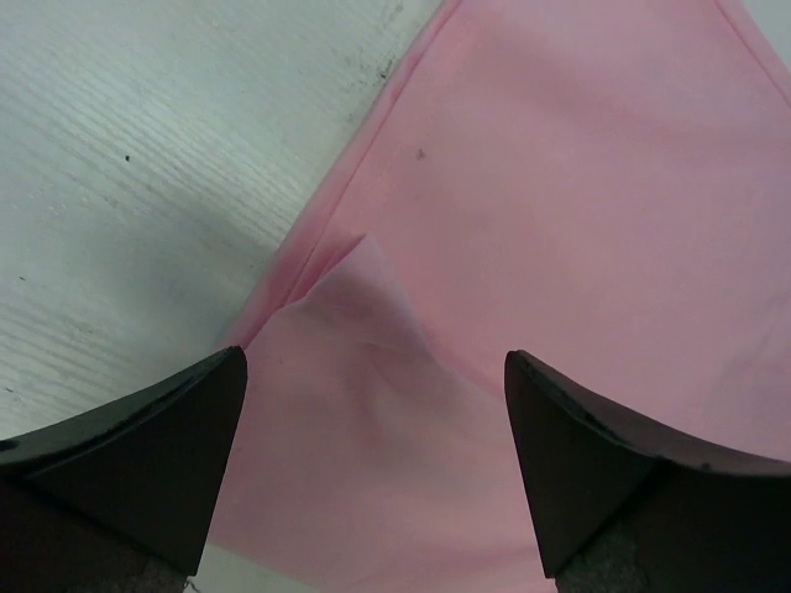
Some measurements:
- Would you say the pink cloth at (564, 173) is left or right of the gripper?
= right
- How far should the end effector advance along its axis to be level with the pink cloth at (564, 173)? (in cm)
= 10.3
